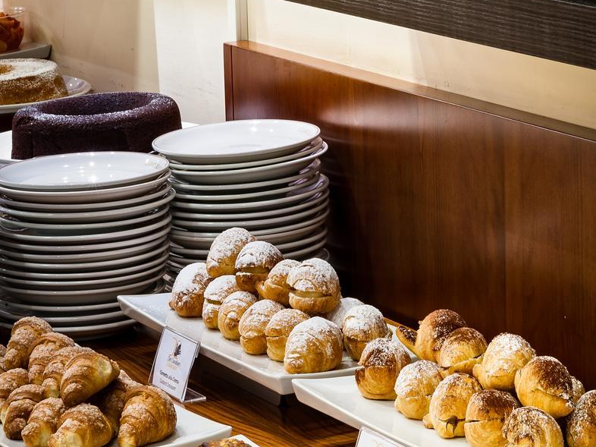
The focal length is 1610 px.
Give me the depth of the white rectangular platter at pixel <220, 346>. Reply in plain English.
Looks like 182 centimetres.

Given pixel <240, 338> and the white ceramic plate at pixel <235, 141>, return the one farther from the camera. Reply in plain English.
The white ceramic plate at pixel <235, 141>, by depth.

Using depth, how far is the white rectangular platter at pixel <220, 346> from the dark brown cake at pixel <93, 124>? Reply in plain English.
The distance is about 42 centimetres.

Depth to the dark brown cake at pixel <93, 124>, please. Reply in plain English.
209 centimetres, roughly.

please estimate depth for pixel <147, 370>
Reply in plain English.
That's 189 centimetres.

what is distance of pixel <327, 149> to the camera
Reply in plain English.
208 centimetres from the camera.

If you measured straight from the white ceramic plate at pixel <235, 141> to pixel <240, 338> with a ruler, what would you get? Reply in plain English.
Close to 40 centimetres.

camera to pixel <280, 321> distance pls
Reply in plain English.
I'd estimate 177 centimetres.

